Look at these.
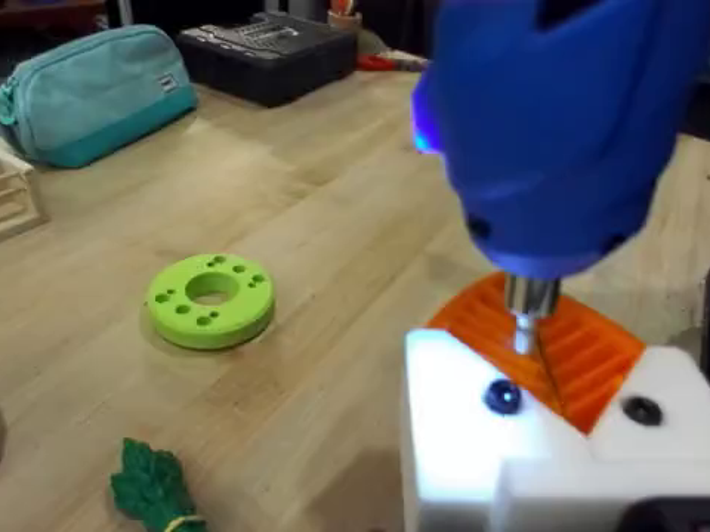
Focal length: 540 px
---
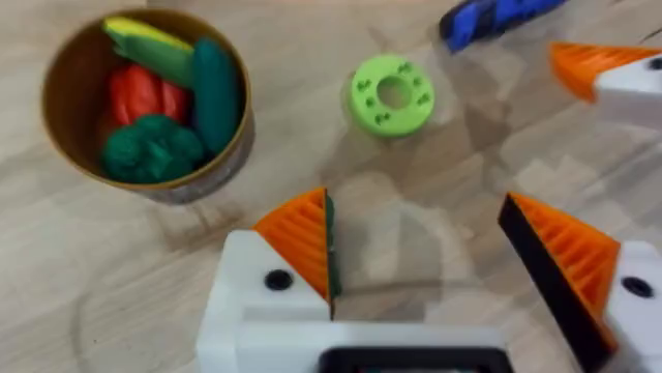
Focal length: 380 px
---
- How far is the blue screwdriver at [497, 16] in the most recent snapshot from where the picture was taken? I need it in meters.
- From where the picture was taken, the blue screwdriver at [497, 16] in the most recent snapshot is about 0.409 metres away.
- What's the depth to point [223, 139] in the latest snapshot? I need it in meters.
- The camera sees point [223, 139] in the latest snapshot at a depth of 0.290 metres.
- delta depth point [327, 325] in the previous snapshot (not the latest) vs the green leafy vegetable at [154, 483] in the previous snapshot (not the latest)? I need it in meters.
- Depth-wise, point [327, 325] in the previous snapshot (not the latest) exceeds the green leafy vegetable at [154, 483] in the previous snapshot (not the latest) by 0.137 metres.
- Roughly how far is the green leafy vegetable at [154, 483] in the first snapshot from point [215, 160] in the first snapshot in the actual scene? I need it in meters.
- The distance of the green leafy vegetable at [154, 483] in the first snapshot from point [215, 160] in the first snapshot is about 0.396 metres.
